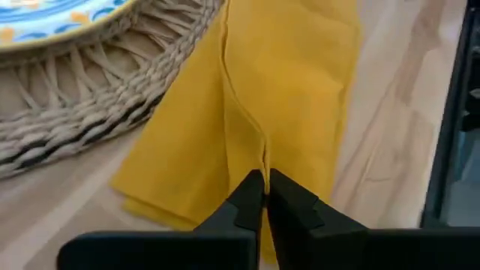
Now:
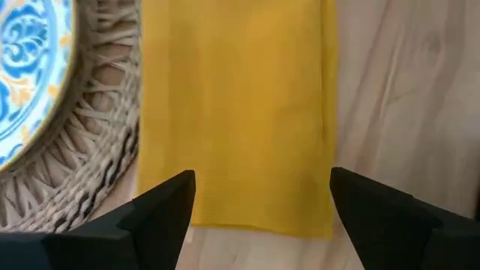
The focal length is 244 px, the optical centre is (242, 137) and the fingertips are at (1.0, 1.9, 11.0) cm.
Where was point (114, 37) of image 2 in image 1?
[165, 18]
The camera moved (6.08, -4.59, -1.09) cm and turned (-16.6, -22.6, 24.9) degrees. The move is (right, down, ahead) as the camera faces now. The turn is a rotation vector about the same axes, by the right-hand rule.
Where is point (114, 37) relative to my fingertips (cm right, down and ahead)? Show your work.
Match in image 1: (165, 18)
Lens distortion: small
With the camera's turn undone = (165, 18) rotated by (16.6, 22.6, -24.9) degrees = (194, -38)
Parallax in x = 194 - 114 = 80 px
Pixels from centre = 194 - 242 = -48 px
Depth = (focal length * move right - pixels from centre * move ahead) / parallax = (244 * 6.08 - (-48) * (-1.09)) / 80 = (1483.52 - 52.32) / 80 = 1431.2 / 80 = 17.9 cm
Right of the camera = (x - centre x) * depth / focal length = (114 - 242) * 17.9 / 244 = -9.4 cm
Down from the camera = (y - centre y) * depth / focal length = (37 - 137) * 17.9 / 244 = -7.3 cm
Offset = (right, down, depth) - fingertips = (-9.4, -7.3, 17.9) - (1.0, 1.9, 11.0) = (-10.4, -9.2, 6.9) cm
Is that point where the fingertips would close? no
